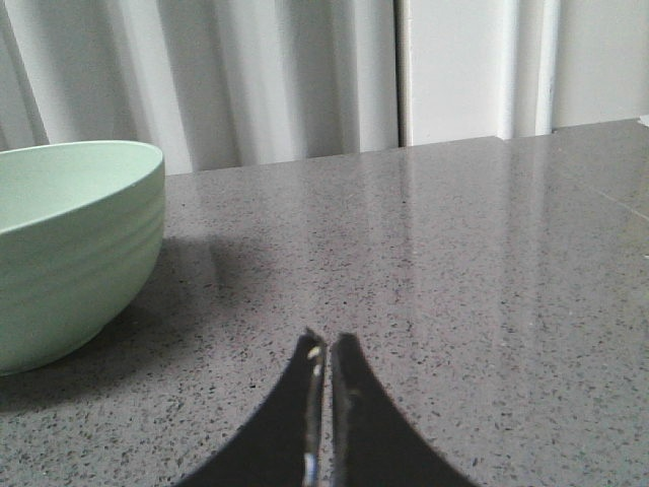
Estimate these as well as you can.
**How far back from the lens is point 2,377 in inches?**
10.7

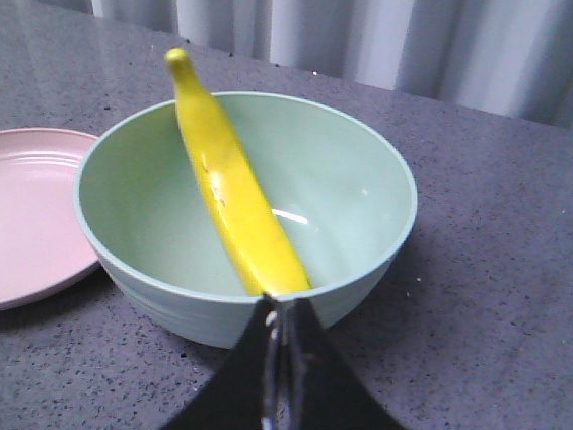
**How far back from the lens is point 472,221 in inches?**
16.6

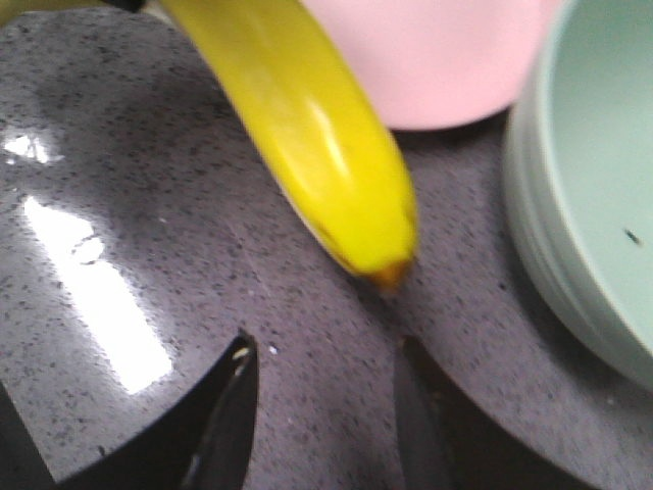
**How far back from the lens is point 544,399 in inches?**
9.5

